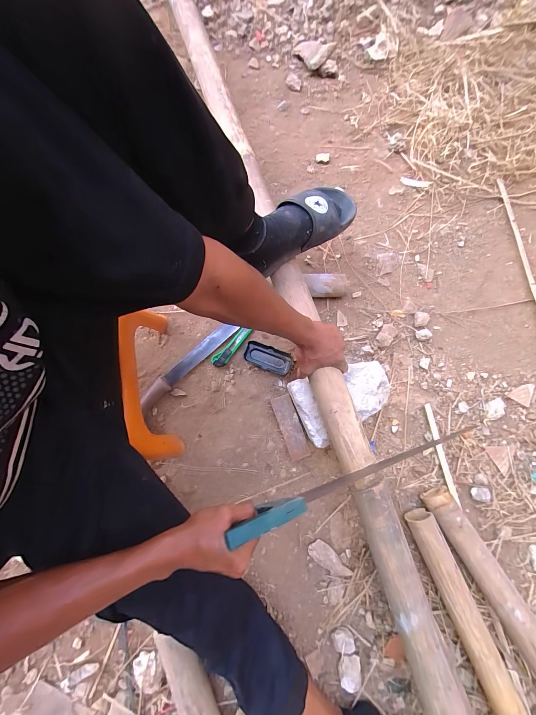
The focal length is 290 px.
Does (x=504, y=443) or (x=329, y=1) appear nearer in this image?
(x=504, y=443)

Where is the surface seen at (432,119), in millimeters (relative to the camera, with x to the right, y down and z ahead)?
(421, -609, 739)

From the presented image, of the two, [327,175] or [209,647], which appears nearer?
[209,647]

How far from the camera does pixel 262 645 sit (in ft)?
1.485

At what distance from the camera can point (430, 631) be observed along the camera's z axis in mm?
437

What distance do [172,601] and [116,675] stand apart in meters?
0.369

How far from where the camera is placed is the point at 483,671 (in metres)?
0.510

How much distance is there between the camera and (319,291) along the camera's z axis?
2.147 ft

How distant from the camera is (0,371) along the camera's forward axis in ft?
0.659

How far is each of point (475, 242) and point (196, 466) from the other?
2.847 ft

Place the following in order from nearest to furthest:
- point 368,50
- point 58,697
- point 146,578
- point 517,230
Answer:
point 146,578 < point 58,697 < point 517,230 < point 368,50

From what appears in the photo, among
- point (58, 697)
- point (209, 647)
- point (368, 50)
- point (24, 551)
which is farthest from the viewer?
point (368, 50)

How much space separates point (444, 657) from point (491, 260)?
0.806 meters

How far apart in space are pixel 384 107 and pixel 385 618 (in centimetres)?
119.7

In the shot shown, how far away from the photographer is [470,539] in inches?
21.51

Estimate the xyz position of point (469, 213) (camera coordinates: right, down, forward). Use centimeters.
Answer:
(51.3, -36.6, 73.5)

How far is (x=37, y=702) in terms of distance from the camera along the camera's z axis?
1.830 ft

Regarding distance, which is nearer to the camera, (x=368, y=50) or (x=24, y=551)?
(x=24, y=551)

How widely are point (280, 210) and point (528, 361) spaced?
2.160 feet

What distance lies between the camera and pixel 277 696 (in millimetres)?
432

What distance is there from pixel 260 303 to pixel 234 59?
0.997 m

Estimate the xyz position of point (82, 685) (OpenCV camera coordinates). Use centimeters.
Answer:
(-36.2, 64.1, 56.3)

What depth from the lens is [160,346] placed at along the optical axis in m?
0.682
